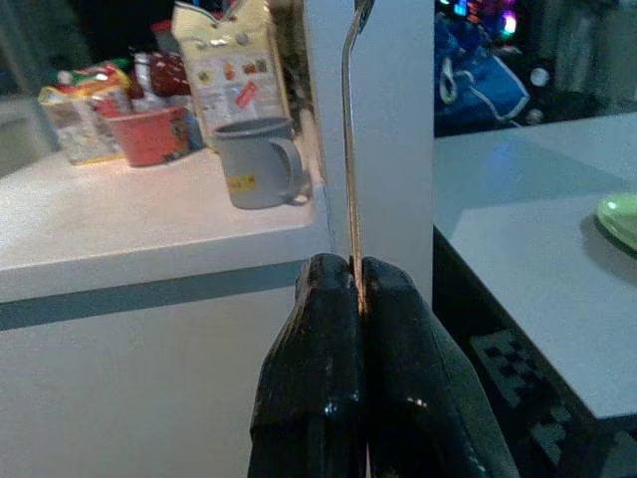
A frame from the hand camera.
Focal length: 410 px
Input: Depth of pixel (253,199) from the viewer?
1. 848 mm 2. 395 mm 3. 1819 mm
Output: 2.
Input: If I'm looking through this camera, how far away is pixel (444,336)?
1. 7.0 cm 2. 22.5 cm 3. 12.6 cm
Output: 1.
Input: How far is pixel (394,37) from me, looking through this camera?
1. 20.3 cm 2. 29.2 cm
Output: 2.
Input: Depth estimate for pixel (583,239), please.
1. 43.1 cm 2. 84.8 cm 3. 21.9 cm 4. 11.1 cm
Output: 1.
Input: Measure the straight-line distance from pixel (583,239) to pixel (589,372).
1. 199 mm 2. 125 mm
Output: 1.
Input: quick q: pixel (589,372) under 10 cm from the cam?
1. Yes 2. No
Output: 2.
